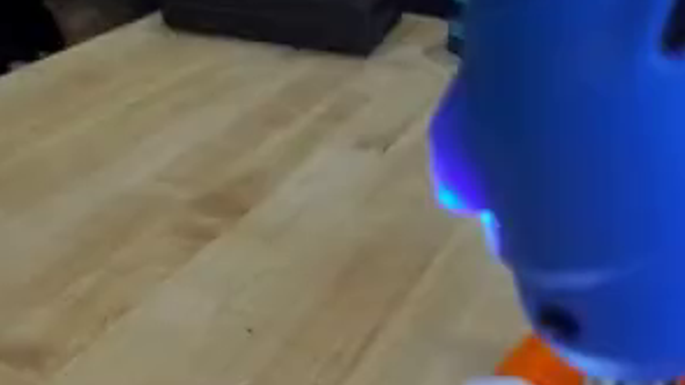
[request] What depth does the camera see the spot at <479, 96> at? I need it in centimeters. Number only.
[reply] 11.5
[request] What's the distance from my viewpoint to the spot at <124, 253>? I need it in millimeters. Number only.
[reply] 548
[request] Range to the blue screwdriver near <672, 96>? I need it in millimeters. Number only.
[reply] 98
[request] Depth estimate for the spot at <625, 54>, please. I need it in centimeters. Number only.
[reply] 9.8
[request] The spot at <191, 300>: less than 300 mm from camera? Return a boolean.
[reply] False
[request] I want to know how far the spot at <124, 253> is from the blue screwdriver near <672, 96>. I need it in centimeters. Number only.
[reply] 48.5
